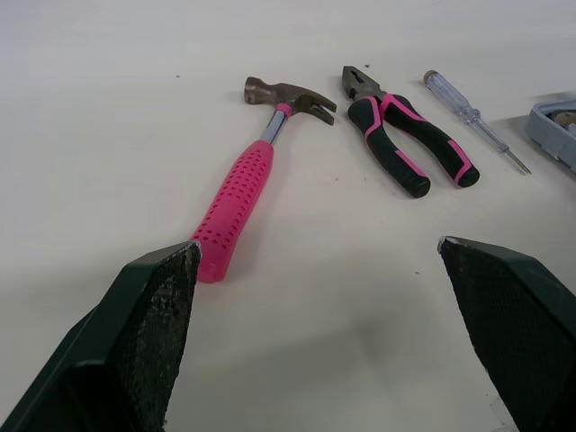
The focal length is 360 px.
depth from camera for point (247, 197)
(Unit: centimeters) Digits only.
18.5
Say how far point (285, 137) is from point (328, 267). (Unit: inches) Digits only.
4.2
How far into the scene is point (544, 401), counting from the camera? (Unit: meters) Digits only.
0.064
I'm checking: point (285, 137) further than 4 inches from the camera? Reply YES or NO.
YES
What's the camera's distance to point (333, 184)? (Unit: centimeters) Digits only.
21.4
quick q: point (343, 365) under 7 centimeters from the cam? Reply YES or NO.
NO
